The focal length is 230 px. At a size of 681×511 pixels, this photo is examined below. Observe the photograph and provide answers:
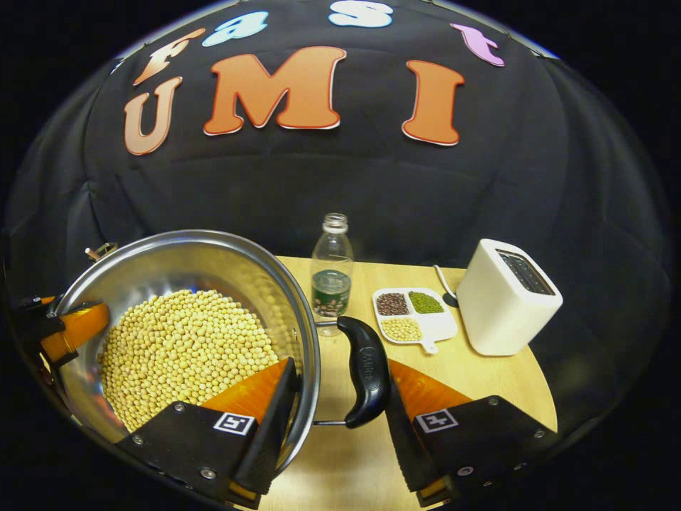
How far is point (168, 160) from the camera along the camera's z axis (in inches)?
17.96

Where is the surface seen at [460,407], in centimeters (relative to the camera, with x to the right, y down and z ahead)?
(4.9, 6.9, 6.1)

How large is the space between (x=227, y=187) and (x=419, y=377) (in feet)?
2.141

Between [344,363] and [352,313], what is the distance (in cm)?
12.4

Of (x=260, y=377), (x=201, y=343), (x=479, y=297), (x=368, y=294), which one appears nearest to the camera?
(x=260, y=377)

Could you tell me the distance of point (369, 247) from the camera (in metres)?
0.667

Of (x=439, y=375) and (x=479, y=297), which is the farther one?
(x=479, y=297)

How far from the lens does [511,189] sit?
1.713 ft

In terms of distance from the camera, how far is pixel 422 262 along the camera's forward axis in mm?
695

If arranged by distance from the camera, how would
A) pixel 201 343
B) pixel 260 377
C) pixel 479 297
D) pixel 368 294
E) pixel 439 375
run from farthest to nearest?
pixel 368 294
pixel 479 297
pixel 439 375
pixel 201 343
pixel 260 377

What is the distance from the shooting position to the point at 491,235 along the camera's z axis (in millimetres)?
621

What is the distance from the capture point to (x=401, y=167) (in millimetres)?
537

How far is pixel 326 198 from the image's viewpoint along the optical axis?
0.588m

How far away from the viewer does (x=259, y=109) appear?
0.427 metres

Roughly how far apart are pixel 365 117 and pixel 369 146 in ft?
0.293

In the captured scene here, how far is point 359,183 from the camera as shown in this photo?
564 millimetres

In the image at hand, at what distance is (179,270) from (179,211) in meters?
0.521

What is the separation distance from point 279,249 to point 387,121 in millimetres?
515

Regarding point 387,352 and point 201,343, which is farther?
point 387,352

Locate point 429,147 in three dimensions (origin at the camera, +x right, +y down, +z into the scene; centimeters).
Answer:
(23.4, -32.0, 49.7)

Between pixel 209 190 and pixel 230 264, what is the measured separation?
1.663 ft

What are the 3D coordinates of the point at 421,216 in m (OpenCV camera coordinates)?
(0.232, -0.125, 0.609)

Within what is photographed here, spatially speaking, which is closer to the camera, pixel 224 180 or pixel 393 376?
pixel 393 376
